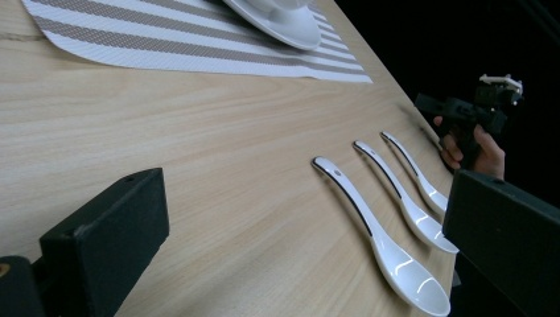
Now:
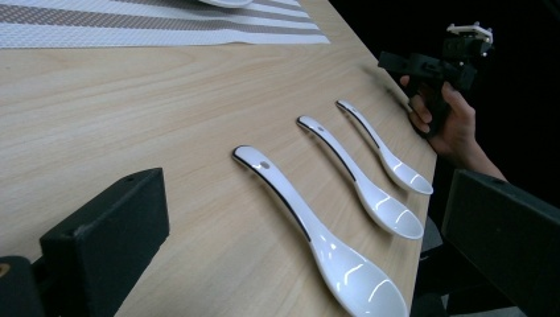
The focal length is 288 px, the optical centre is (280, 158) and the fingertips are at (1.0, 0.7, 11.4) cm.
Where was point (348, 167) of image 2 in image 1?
[394, 185]
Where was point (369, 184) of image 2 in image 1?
[411, 203]
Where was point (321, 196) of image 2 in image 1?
[375, 205]
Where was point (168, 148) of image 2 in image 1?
[270, 151]
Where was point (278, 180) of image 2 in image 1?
[346, 185]
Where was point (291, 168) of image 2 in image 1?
[354, 179]
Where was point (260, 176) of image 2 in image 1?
[334, 180]
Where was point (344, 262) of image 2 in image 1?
[395, 257]
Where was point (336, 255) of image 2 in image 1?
[389, 251]
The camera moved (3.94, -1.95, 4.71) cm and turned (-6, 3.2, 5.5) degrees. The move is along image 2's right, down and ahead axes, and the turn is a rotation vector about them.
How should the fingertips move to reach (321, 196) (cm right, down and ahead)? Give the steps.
Match in image 1: (375, 205)
Lens distortion: small
With the camera's turn undone = (375, 205) rotated by (6, -3.2, -5.5) degrees = (359, 166)
Shift in x = 359 − 321 = 38 px
Pixels from centre = 359 − 280 = 79 px
Depth = (focal length × move right − pixels from centre × move ahead) ÷ shift = (288 × 3.94 − 79 × 4.71) ÷ 38 = (1134.72 − 372.09) ÷ 38 = 762.63 ÷ 38 = 20.1 cm
Right of the camera = (x − centre x) × depth ÷ focal length = (321 − 280) × 20.1 ÷ 288 = 2.9 cm
Down from the camera = (y − centre y) × depth ÷ focal length = (196 − 158) × 20.1 ÷ 288 = 2.7 cm
Offset = (right, down, depth) − fingertips = (2.9, 2.7, 20.1) − (1.0, 0.7, 11.4) = (1.9, 2.0, 8.7) cm
Would closing now pinch that exact spot? no
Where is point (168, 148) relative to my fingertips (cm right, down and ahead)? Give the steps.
Match in image 1: (270, 151)
Lens distortion: small
With the camera's turn undone = (270, 151) rotated by (6, -3.2, -5.5) degrees = (252, 122)
Shift in x = 252 − 168 = 84 px
Pixels from centre = 252 − 280 = -28 px
Depth = (focal length × move right − pixels from centre × move ahead) ÷ shift = (288 × 3.94 − (-28) × 4.71) ÷ 84 = (1134.72 − (-131.88)) ÷ 84 = 1266.6 ÷ 84 = 15.1 cm
Right of the camera = (x − centre x) × depth ÷ focal length = (168 − 280) × 15.1 ÷ 288 = -5.9 cm
Down from the camera = (y − centre y) × depth ÷ focal length = (148 − 158) × 15.1 ÷ 288 = -0.5 cm
Offset = (right, down, depth) − fingertips = (-5.9, -0.5, 15.1) − (1.0, 0.7, 11.4) = (-6.9, -1.2, 3.7) cm
Would closing now pinch that exact spot? no
